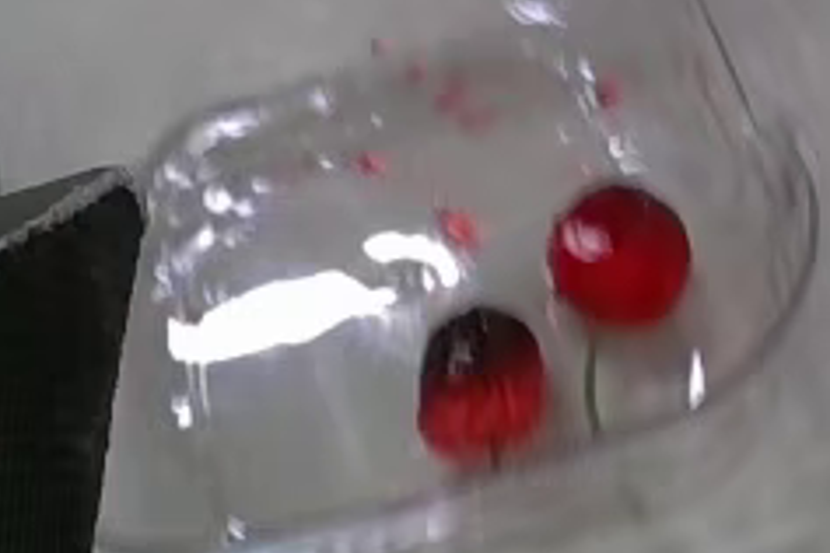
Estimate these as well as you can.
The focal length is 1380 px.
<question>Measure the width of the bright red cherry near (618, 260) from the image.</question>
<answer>29 mm</answer>
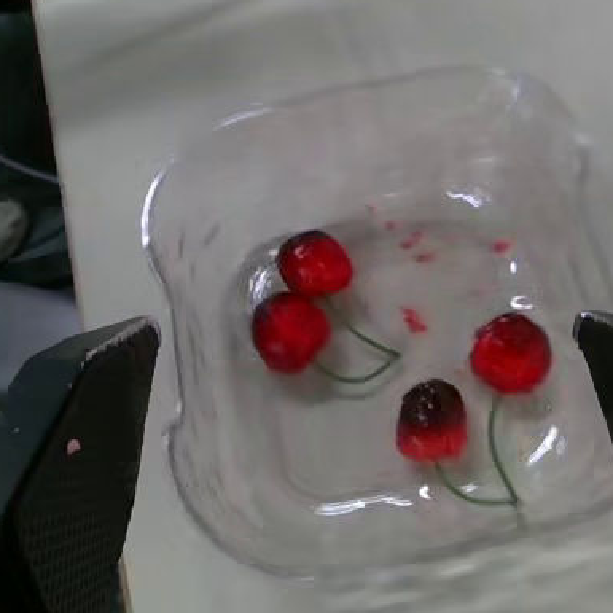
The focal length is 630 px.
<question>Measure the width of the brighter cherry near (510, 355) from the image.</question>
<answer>28 mm</answer>
